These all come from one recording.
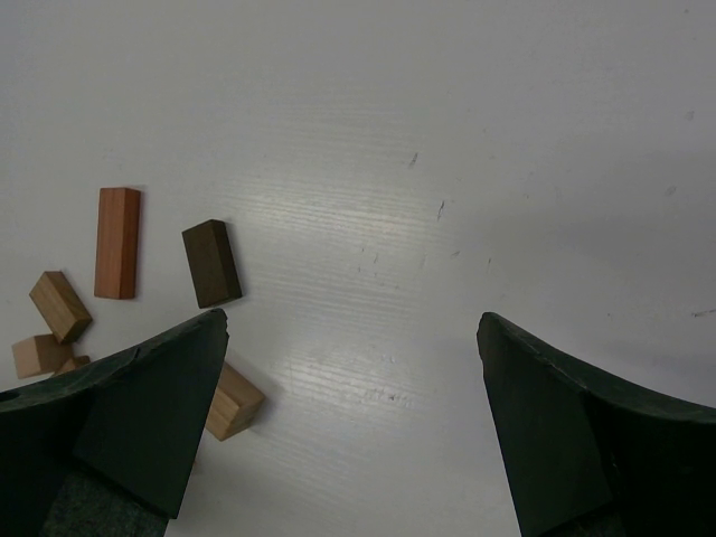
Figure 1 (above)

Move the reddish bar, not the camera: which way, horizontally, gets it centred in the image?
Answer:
right
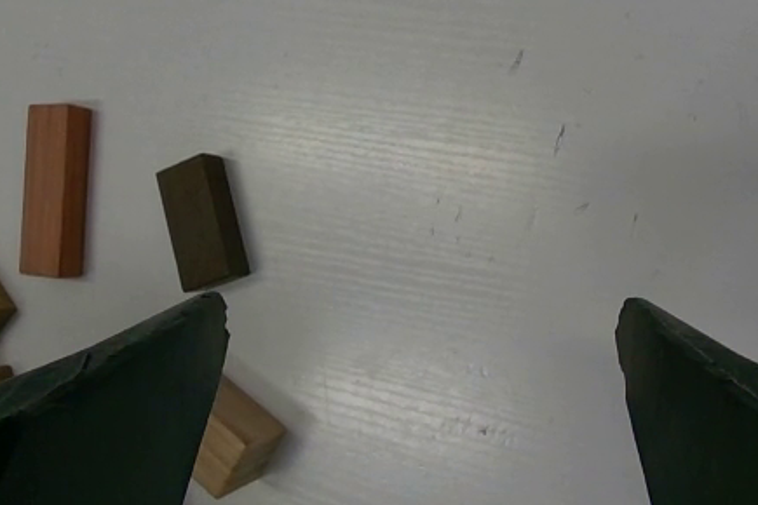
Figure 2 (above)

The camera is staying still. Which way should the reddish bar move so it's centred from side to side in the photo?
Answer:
right
